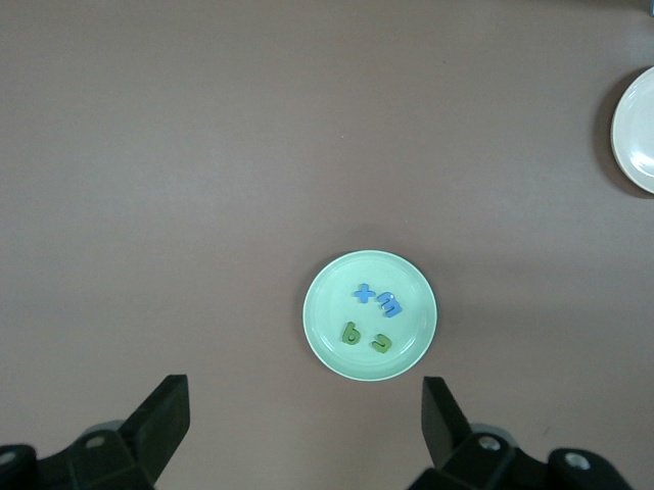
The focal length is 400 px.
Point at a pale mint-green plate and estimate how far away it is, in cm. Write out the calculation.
Position in the image: (353, 351)
Endpoints: (304, 315), (436, 315)
Size in pixels = 436 - 304 = 132 px
True size ~ 19.9 cm
Distance from the camera = focal length * true size / size in pixels = 400 * 19.9 / 132 = 60.3 cm
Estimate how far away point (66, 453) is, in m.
0.101
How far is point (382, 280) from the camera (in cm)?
61.0
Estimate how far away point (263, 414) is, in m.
0.633
